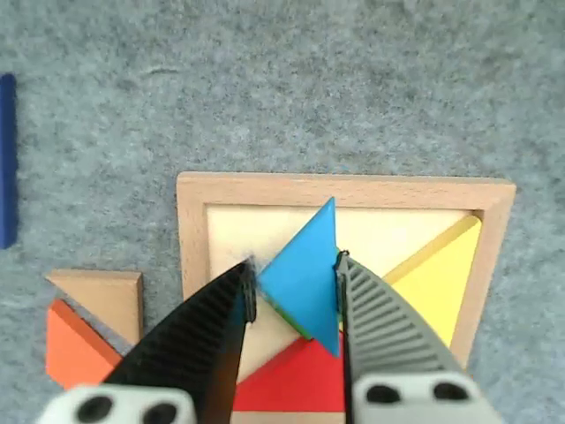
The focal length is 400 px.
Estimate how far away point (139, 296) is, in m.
0.16
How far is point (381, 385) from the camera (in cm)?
7.6
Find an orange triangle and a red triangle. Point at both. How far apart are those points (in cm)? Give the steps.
Orange triangle: pixel (75, 354), depth ~ 16.9 cm
Red triangle: pixel (296, 375), depth ~ 17.3 cm
Gap across the image ~ 9.4 cm
Depth gap = 17.3 - 16.9 = 0.4 cm
Distance = sqrt(gap across the image**2 + depth gap**2) = sqrt(9.4**2 + 0.4**2) = 9.4 cm
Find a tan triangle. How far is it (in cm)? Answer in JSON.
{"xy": [107, 296], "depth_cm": 15.8}
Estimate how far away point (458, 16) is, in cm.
12.9
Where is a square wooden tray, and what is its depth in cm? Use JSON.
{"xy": [344, 189], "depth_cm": 14.6}
